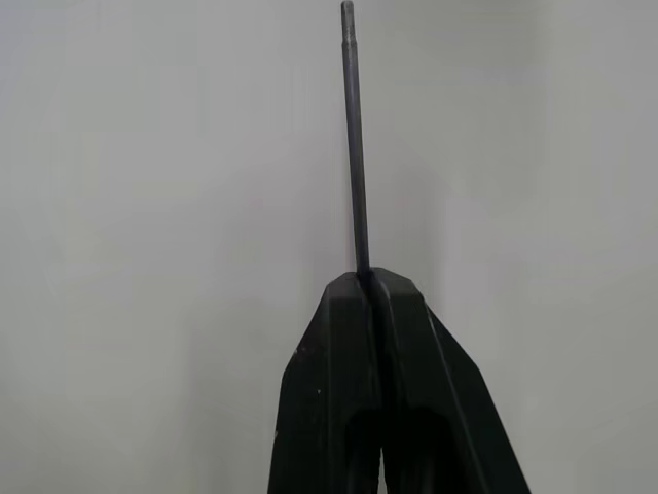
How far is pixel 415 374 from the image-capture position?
61 mm

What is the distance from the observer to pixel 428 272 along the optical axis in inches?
4.42

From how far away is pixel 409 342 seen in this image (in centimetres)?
6.5

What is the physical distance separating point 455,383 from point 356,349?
0.016m

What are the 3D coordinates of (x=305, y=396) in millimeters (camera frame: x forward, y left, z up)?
(61, 3, -22)

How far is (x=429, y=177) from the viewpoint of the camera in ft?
0.357

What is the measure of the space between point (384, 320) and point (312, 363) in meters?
0.015

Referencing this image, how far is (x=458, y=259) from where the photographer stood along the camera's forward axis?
11.4cm

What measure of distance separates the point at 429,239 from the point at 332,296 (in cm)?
4.3

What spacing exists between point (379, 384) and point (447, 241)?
0.199 feet

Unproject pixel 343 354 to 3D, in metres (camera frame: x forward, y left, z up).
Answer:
(0.065, -0.003, -0.017)

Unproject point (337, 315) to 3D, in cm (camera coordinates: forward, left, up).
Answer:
(7.4, -0.2, -1.2)

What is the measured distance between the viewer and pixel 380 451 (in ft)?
0.214

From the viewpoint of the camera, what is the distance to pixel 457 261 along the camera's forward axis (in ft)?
0.375

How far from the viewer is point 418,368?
6.2cm

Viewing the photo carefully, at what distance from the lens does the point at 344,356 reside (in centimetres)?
6.4
